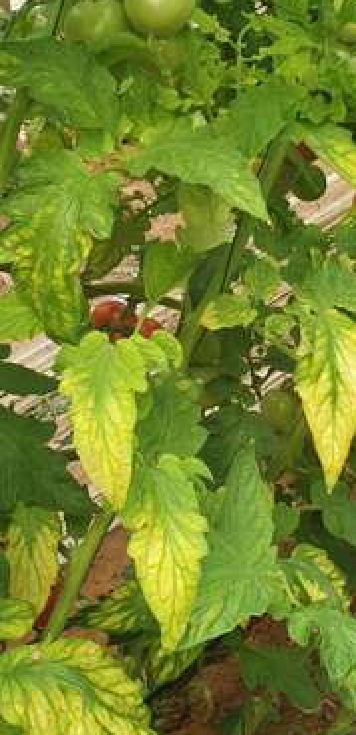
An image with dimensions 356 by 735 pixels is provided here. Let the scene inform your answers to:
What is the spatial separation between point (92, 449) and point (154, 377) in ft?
0.85

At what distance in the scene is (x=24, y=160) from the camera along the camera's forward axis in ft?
3.28

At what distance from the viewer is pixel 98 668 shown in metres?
1.06

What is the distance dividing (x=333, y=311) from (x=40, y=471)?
0.98 feet

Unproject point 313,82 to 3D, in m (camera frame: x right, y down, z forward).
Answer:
(0.11, -0.22, 1.05)

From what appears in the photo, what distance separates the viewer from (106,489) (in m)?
0.91

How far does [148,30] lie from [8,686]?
0.48m

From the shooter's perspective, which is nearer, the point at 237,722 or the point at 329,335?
the point at 329,335

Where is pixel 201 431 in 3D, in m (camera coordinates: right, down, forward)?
(0.02, 0.05, 1.07)

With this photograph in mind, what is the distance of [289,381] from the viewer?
1.67 metres

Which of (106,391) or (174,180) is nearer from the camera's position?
(106,391)

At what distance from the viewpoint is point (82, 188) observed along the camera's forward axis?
94 cm

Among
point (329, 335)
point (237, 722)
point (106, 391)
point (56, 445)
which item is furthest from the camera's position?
point (56, 445)

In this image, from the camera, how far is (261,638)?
2.14 meters

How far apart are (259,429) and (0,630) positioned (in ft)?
1.31

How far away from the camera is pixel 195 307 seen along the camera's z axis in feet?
4.34

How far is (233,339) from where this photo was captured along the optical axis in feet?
4.72

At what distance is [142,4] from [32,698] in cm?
50

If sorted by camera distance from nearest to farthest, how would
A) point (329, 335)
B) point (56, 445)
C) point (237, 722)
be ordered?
point (329, 335) → point (237, 722) → point (56, 445)

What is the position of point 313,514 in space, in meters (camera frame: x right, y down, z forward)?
(0.17, 0.18, 1.72)

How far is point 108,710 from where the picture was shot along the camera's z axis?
103 centimetres

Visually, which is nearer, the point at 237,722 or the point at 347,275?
the point at 347,275

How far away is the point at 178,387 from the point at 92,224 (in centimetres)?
25
